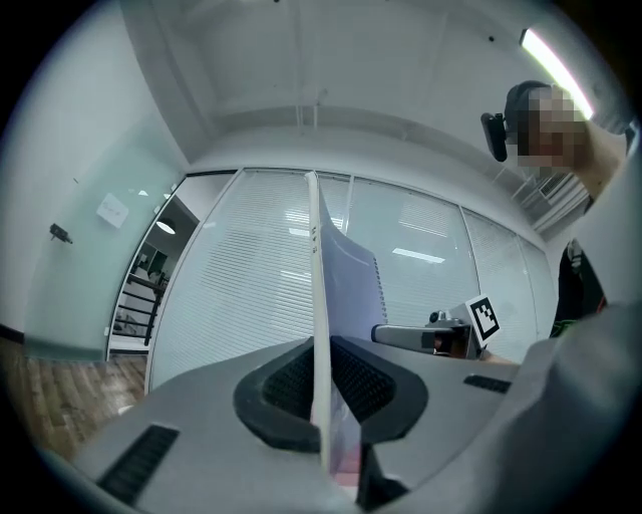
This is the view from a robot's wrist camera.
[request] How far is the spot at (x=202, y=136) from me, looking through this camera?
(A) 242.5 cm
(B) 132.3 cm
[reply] B
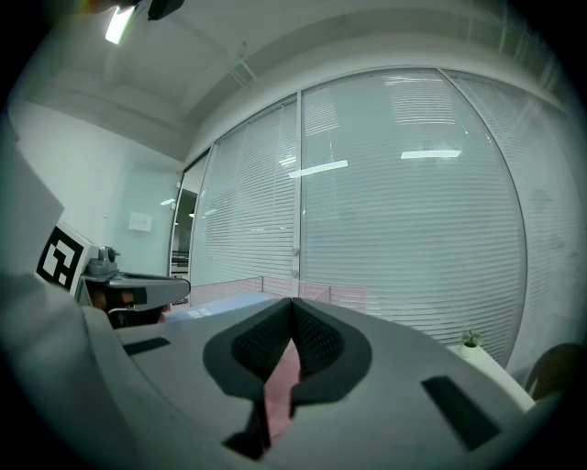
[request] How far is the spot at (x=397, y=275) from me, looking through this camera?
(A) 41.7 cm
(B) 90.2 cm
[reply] A
